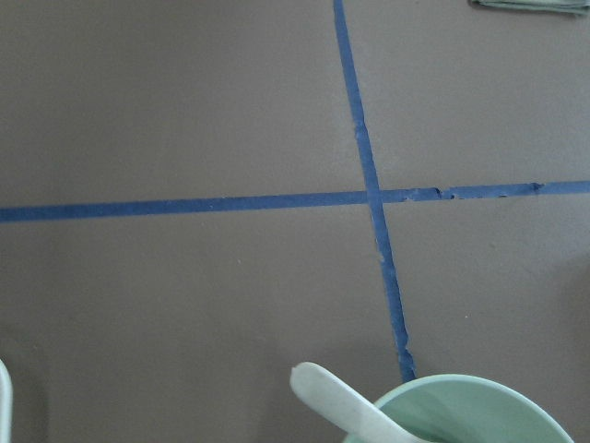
- Estimate the camera's range to the spot at pixel (28, 228). Use inches.
- 10.7 inches.
- Estimate the camera's range to the spot at pixel (28, 309). Use inches.
- 10.0 inches.
- Estimate the camera's range to the spot at pixel (102, 321). Use inches.
- 10.0 inches.
- Estimate the camera's range to the spot at pixel (48, 80). Use inches.
- 12.3 inches.
- Estimate the camera's range to the spot at pixel (386, 214). Use inches.
- 11.8 inches.
- Estimate the camera's range to the spot at pixel (43, 225). Use inches.
- 10.7 inches.
